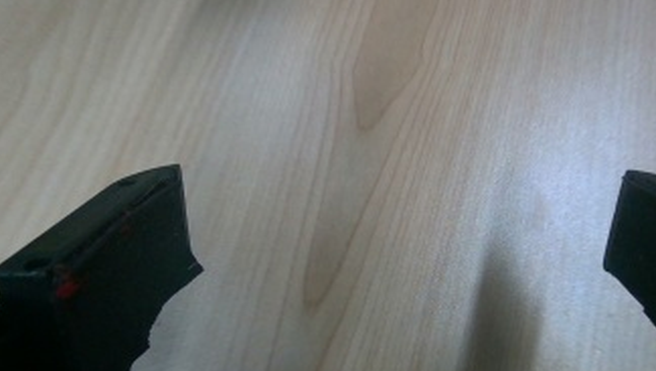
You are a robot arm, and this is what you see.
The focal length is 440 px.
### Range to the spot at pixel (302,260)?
The spot at pixel (302,260) sits about 0.136 meters away.

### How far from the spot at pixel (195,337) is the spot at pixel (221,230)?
Roughly 0.032 meters.

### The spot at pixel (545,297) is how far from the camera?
The spot at pixel (545,297) sits about 0.123 meters away.

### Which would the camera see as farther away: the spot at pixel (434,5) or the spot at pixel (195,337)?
Farther: the spot at pixel (434,5)

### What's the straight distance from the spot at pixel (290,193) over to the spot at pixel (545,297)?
Around 0.083 meters.

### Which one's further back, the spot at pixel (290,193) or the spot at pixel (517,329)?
The spot at pixel (290,193) is further away.

